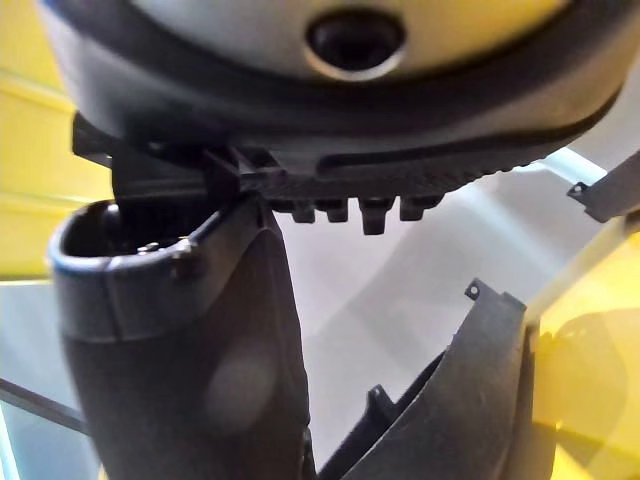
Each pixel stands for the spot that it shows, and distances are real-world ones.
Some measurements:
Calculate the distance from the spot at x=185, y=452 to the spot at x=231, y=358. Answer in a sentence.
The distance is about 2 centimetres.
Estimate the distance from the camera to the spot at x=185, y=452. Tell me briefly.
Looks like 6 centimetres.
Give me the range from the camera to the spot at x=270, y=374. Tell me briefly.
7 centimetres, roughly.
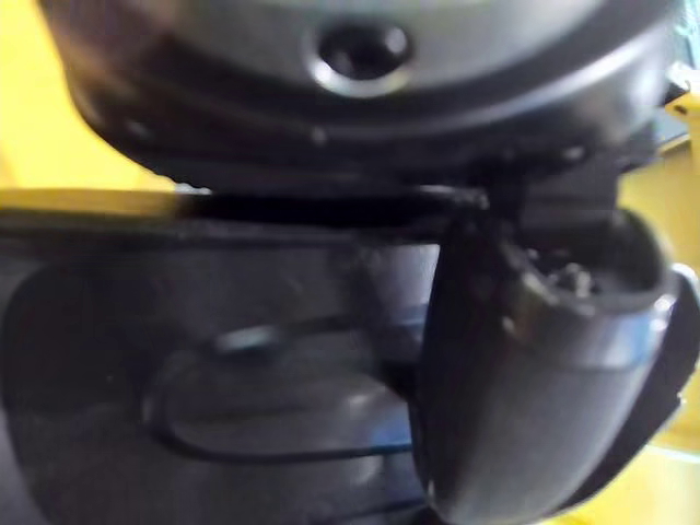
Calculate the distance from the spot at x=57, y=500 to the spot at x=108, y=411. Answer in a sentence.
The distance is about 4 centimetres.
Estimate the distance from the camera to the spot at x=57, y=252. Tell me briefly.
Looks like 7 centimetres.
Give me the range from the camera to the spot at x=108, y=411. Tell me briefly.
8 centimetres, roughly.
